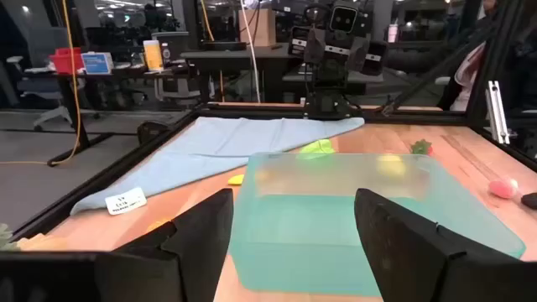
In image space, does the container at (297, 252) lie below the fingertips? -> yes
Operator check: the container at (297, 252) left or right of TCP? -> right
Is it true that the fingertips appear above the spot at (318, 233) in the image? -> yes
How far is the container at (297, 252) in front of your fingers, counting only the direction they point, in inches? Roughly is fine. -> 4 inches
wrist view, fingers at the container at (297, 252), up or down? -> down
